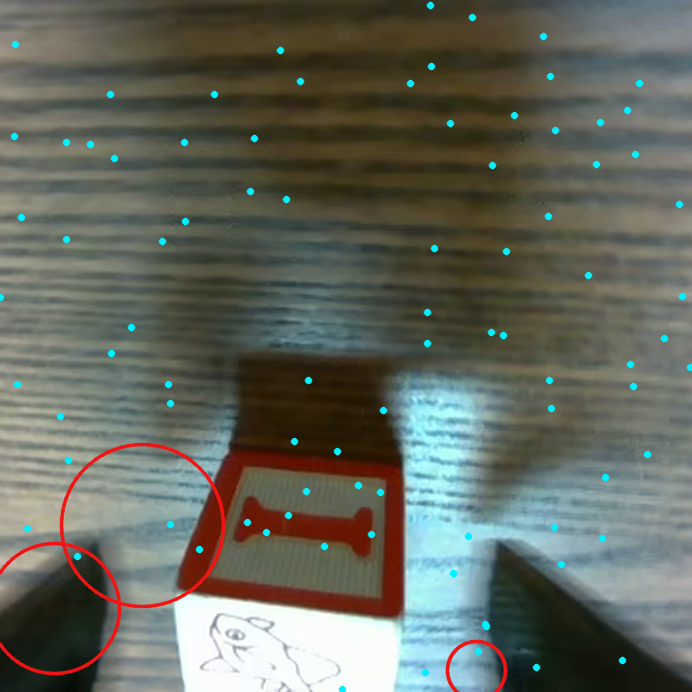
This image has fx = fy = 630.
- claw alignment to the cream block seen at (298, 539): 0.1 centimetres to the right; 1.0 centimetres up.
